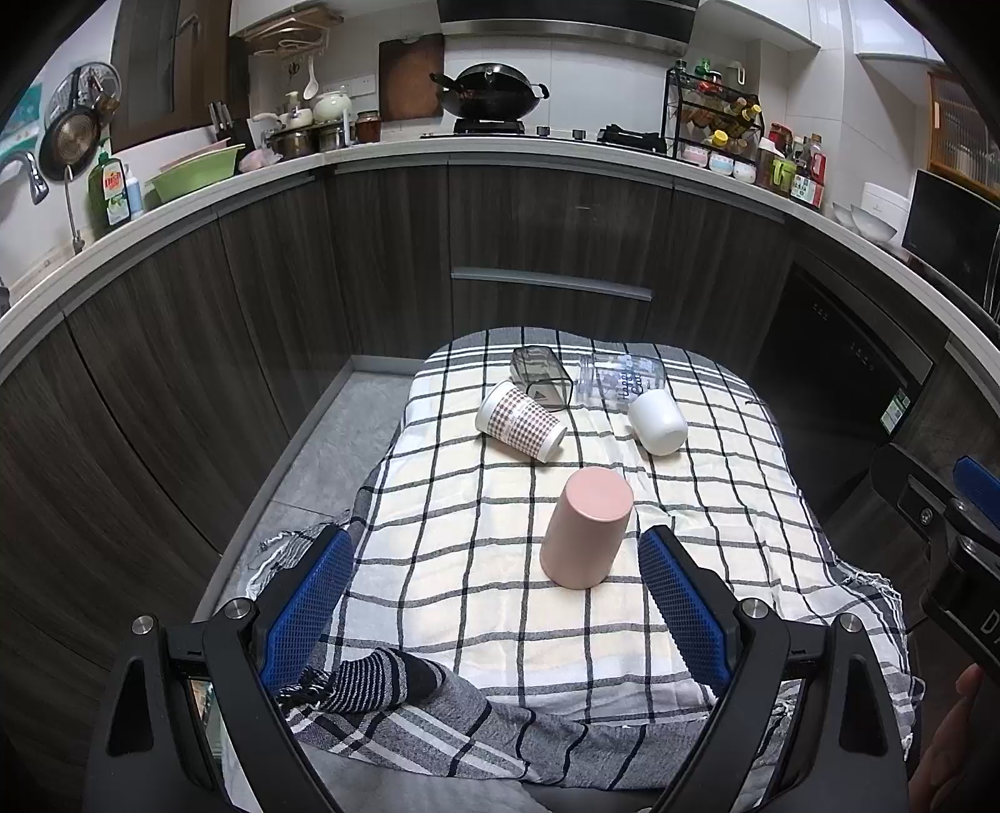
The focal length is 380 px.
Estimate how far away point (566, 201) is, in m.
0.872
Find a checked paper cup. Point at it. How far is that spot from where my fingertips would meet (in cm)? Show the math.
Where the fingertips would meet: at (494, 524), depth: about 13.1 cm
Checked paper cup: at (508, 416), depth: about 43.9 cm
Ahead = object depth - fingertip depth = 43.9 - 13.1 = 30.8 cm
Right of the fingertips: about 1.5 cm
Down from the fingertips: about -4.4 cm
Total distance = sqrt(ahead^2 + right^2 + down^2) = sqrt(30.8^2 + 1.5^2 + (-4.4)^2) = 31.1 cm
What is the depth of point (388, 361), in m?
1.327
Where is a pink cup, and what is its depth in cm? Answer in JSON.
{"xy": [588, 523], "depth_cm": 28.2}
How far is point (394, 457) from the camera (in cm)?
46.0
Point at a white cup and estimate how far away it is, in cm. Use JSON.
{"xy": [657, 421], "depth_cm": 44.4}
